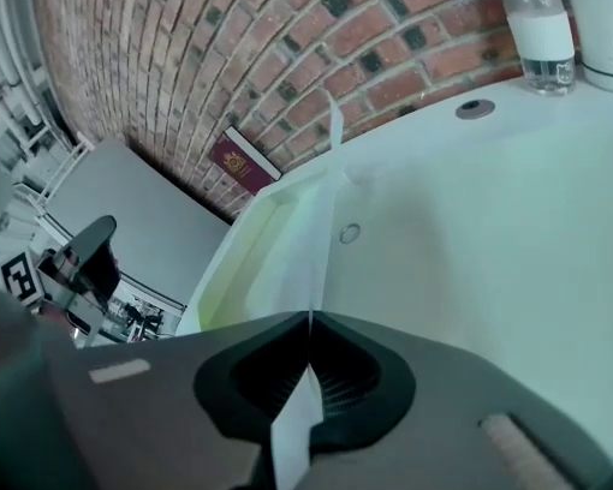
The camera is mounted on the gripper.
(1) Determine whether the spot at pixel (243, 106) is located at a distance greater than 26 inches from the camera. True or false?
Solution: False.
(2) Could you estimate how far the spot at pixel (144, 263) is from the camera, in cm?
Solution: 67.4 centimetres.
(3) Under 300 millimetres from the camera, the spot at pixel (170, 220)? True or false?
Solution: False.
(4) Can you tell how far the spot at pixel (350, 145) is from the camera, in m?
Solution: 0.331 metres.
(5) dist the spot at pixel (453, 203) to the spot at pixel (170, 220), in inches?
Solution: 40.1 inches.
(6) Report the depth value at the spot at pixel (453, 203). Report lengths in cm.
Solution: 13.2 centimetres.
